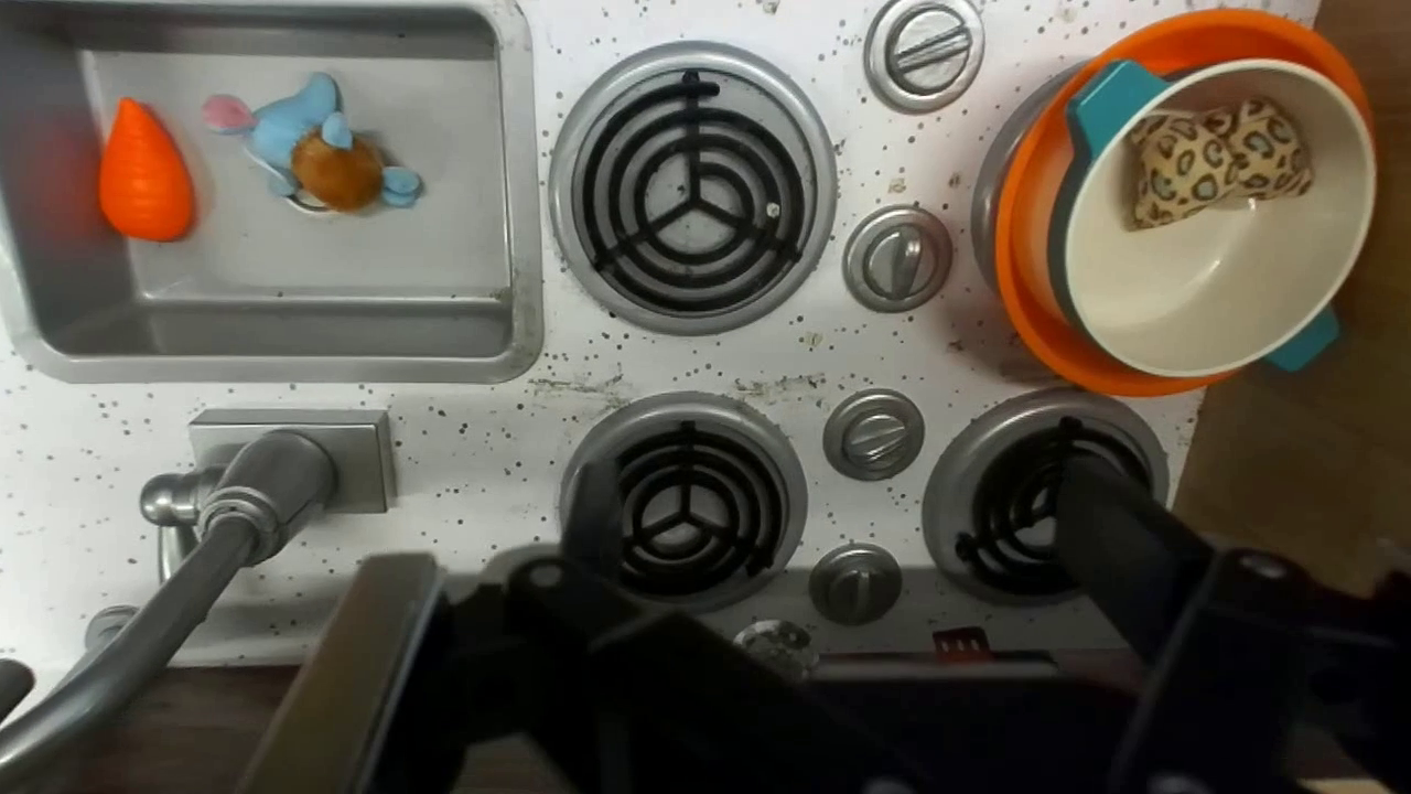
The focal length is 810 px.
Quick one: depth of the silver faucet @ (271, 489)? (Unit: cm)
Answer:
36.5 centimeters
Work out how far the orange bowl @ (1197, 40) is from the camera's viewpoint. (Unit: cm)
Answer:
31.7 centimeters
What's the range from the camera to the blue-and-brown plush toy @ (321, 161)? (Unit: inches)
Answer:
15.6 inches
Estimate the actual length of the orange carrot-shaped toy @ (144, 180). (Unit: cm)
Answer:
6.1 centimeters
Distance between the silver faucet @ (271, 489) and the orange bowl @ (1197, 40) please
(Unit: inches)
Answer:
17.0 inches
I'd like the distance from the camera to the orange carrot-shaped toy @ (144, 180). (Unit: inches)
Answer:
16.3 inches
